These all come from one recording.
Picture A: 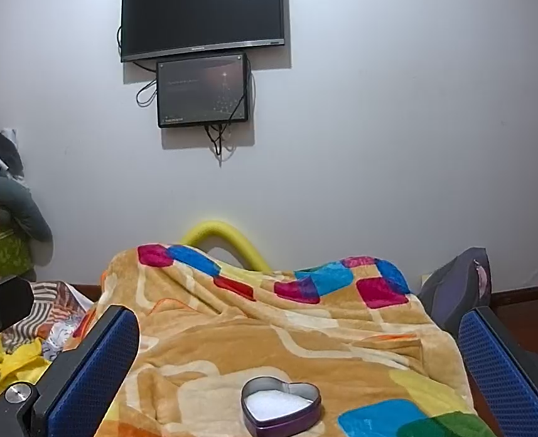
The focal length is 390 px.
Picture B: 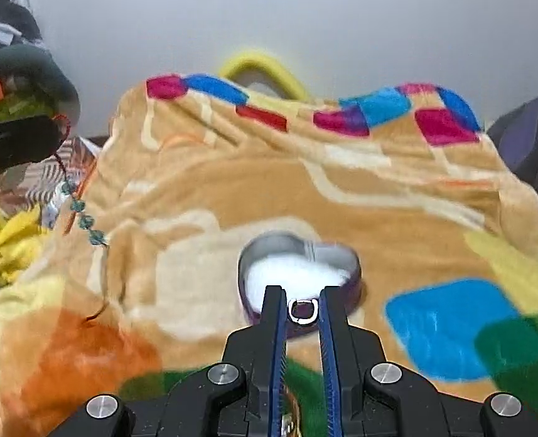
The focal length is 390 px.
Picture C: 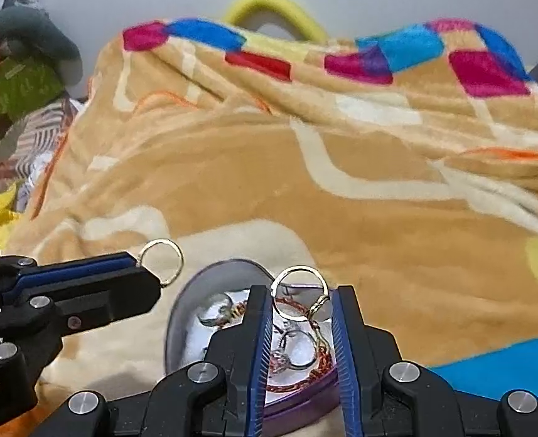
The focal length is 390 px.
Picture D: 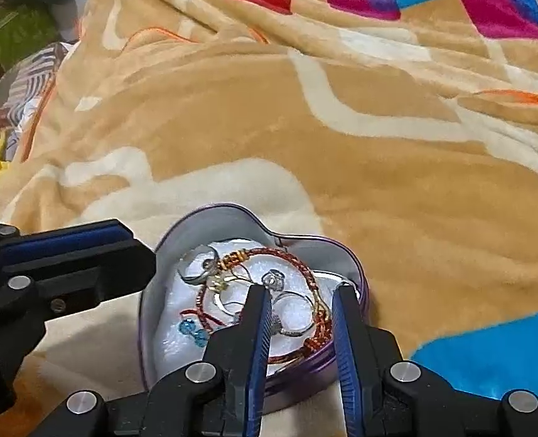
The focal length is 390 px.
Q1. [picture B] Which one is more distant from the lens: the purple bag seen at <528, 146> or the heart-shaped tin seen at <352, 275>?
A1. the purple bag

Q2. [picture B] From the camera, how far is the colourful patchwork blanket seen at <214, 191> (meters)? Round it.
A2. Roughly 0.4 m.

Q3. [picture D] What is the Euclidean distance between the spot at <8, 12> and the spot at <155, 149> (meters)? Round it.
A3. Estimated: 1.6 m.

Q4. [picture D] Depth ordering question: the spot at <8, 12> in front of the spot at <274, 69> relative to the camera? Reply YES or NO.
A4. NO

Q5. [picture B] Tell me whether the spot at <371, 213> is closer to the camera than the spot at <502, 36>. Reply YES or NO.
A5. YES

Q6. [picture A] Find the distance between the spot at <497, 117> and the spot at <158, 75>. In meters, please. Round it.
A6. 1.5 m or so.

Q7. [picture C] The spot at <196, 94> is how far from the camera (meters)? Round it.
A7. Close to 0.5 m.

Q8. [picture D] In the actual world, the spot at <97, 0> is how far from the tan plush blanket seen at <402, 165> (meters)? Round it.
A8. That's roughly 0.6 m.

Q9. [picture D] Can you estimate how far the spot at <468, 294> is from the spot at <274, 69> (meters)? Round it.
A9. About 0.2 m, straight-line.

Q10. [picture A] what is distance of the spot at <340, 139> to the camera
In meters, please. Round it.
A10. Roughly 1.6 m from the viewpoint.

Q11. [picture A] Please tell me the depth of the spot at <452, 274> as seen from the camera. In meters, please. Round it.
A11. Roughly 1.5 m from the viewpoint.

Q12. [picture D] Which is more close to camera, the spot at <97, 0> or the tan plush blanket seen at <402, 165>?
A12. Going with the tan plush blanket seen at <402, 165>.

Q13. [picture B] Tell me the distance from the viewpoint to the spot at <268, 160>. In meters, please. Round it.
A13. I'd say 0.5 m.

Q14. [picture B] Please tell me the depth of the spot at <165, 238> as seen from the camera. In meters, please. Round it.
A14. About 0.4 m.

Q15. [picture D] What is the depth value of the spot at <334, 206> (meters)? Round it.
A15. It's 0.2 m away.

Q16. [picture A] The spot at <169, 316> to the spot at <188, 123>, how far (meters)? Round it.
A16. 1.0 m or so.

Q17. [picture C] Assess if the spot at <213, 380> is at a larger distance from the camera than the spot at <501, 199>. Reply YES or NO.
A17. NO

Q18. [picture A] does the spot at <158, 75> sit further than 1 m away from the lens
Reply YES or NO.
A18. YES

